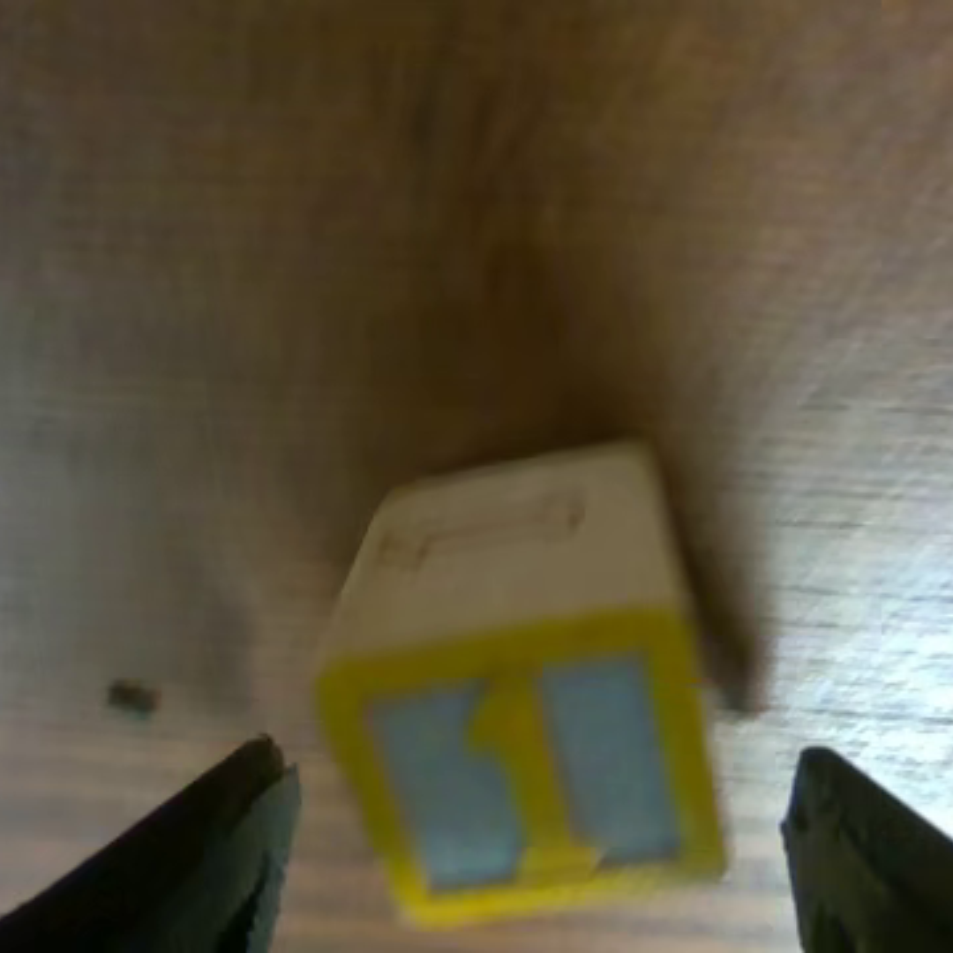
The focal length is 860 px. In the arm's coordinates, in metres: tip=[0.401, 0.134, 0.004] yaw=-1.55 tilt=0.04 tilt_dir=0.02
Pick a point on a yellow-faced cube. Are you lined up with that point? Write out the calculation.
Yellow-faced cube: pixel (509, 676)
Going straight down, the gripper lands at: (533, 789)
Gap right in the image ≈ -0.001 m
Gap up in the image ≈ 0.027 m
Image right, in the arm's axes = (cos(yaw), sin(yaw)) = (cos(-1.55), sin(-1.55)) = (0.021, -1.000)
Image up, in the arm's axes = (-sin(yaw), cos(yaw)) = (1.000, 0.021)
Move = gap right × image right + gap up × image up = -0.001 × (0.021, -1.000) + 0.027 × (1.000, 0.021) = (0.027, 0.002) m
New position = tip + move = (0.401, 0.134) + (0.027, 0.002) = (0.428, 0.136) m
Length of the move = √(0.027² + 0.002²) = 0.027 m
Lined up (within 0.02 m)? 0.027 ≥ 0.02, so no
